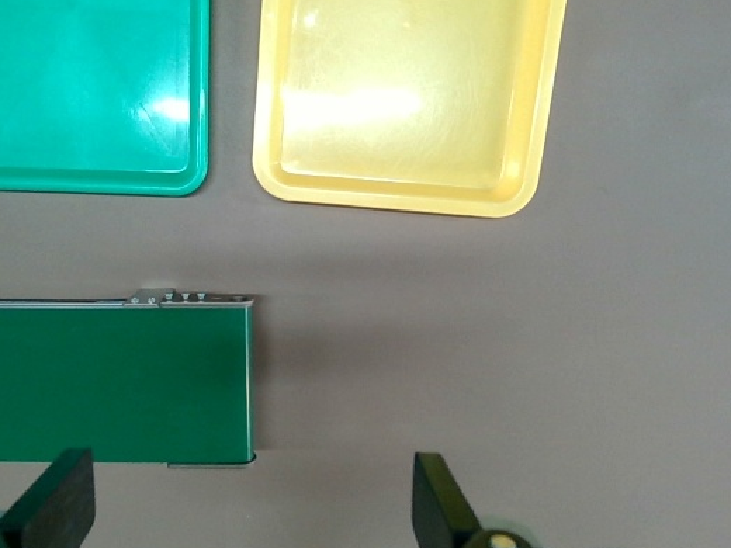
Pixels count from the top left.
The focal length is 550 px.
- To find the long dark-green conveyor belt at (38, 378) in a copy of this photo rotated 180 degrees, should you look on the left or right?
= right
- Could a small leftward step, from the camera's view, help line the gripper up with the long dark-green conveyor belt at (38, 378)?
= yes
